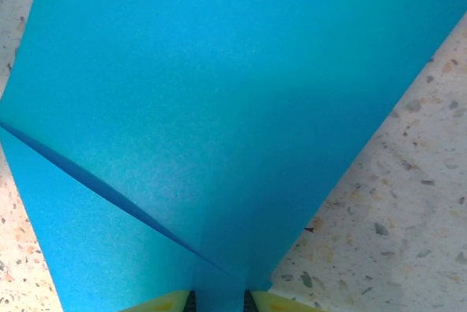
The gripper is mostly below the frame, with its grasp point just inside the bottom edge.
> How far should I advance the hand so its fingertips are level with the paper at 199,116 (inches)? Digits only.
0.7
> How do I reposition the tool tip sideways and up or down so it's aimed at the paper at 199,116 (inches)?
0.2 to the left / 2.1 up
